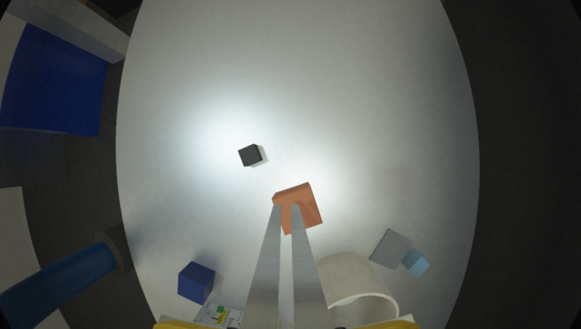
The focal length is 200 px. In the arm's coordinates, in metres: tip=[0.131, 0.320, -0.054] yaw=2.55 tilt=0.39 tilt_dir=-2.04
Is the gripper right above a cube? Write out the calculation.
Cube: at (250, 155)
Going straight down, the gripper lands at: (288, 197)
Offset right in the image ≈ -0.041 m
Offset up in the image ≈ 0.039 m
Image right, in the arm's axes = (cos(yaw), sin(yaw)) = (cos(2.55), sin(2.55)) = (-0.830, 0.558)
Image up, in the arm's axes = (-sin(yaw), cos(yaw)) = (-0.558, -0.830)
Move = offset right × image right + offset up × image up = -0.041 × (-0.830, 0.558) + 0.039 × (-0.558, -0.830) = (0.012, -0.055) m
Target = tip + move = (0.131, 0.320) + (0.012, -0.055) = (0.143, 0.265) m
Distance to move = √(0.012² + (-0.055)²) = 0.056 m
Lined up (within 0.02 m)? 0.056 ≥ 0.02, so no
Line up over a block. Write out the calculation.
Block: at (304, 203)
Going straight down, the gripper lands at: (288, 197)
Offset right in the image ≈ 0.015 m
Offset up in the image ≈ -0.006 m
Image right, in the arm's axes = (cos(yaw), sin(yaw)) = (cos(2.55), sin(2.55)) = (-0.830, 0.558)
Image up, in the arm's axes = (-sin(yaw), cos(yaw)) = (-0.558, -0.830)
Move = offset right × image right + offset up × image up = 0.015 × (-0.830, 0.558) + (-0.006) × (-0.558, -0.830) = (-0.009, 0.013) m
Target = tip + move = (0.131, 0.320) + (-0.009, 0.013) = (0.122, 0.333) m
Distance to move = √((-0.009)² + 0.013²) = 0.016 m
Lined up already (within 0.02 m)? 0.016 < 0.02, so yes
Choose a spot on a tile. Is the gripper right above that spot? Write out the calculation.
Tile: at (391, 249)
Going straight down, the gripper lands at: (288, 197)
Offset right in the image ≈ 0.131 m
Offset up in the image ≈ -0.078 m
Image right, in the arm's axes = (cos(yaw), sin(yaw)) = (cos(2.55), sin(2.55)) = (-0.830, 0.558)
Image up, in the arm's axes = (-sin(yaw), cos(yaw)) = (-0.558, -0.830)
Move = offset right × image right + offset up × image up = 0.131 × (-0.830, 0.558) + (-0.078) × (-0.558, -0.830) = (-0.065, 0.138) m
Target = tip + move = (0.131, 0.320) + (-0.065, 0.138) = (0.066, 0.458) m
Distance to move = √((-0.065)² + 0.138²) = 0.153 m
Lined up (within 0.02 m)? 0.153 ≥ 0.02, so no
